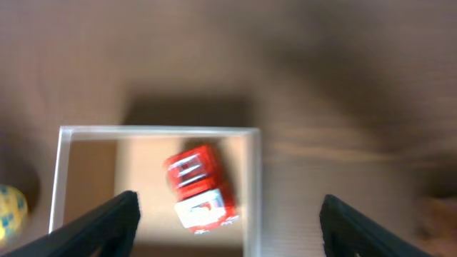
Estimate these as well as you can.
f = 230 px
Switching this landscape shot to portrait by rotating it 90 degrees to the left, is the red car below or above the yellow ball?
Above
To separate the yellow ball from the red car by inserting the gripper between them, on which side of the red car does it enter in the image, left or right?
Left
